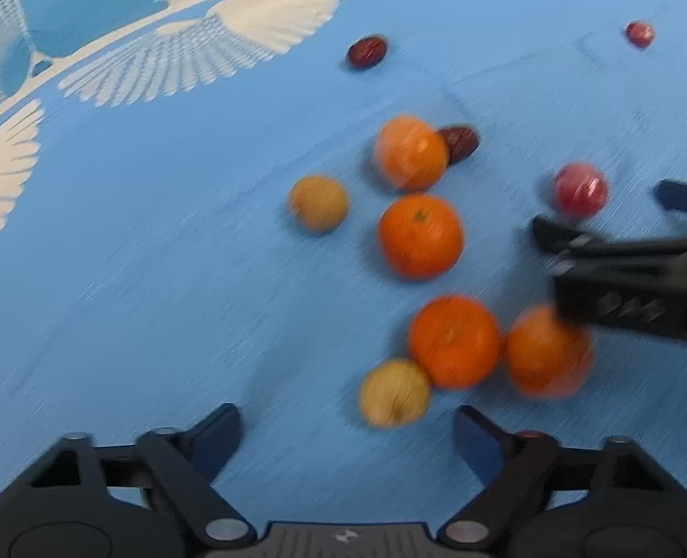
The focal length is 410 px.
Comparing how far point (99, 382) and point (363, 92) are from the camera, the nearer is point (99, 382).
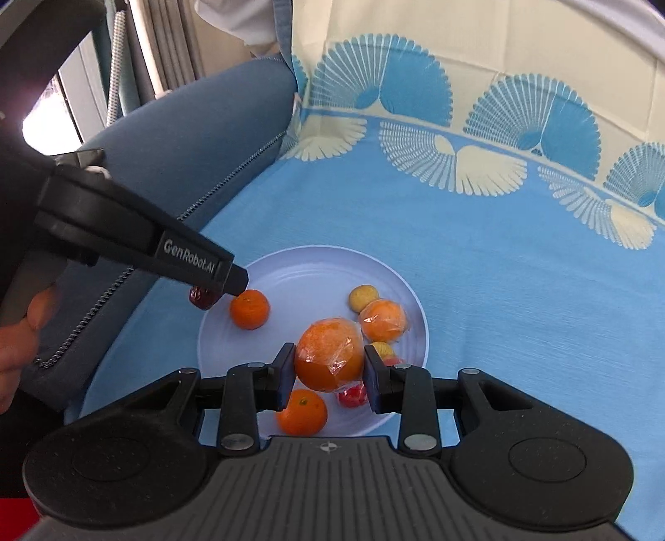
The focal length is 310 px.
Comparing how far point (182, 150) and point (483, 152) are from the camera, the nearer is point (182, 150).
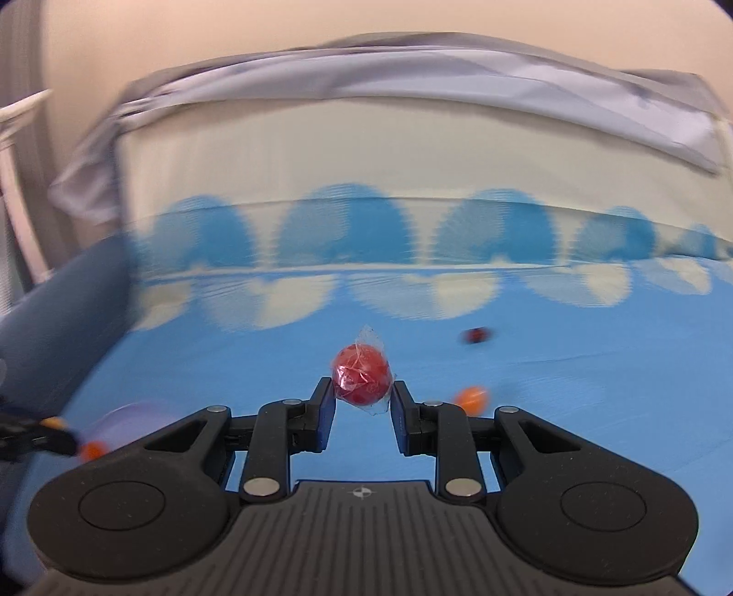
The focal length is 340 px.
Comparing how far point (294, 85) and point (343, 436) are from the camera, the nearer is point (343, 436).
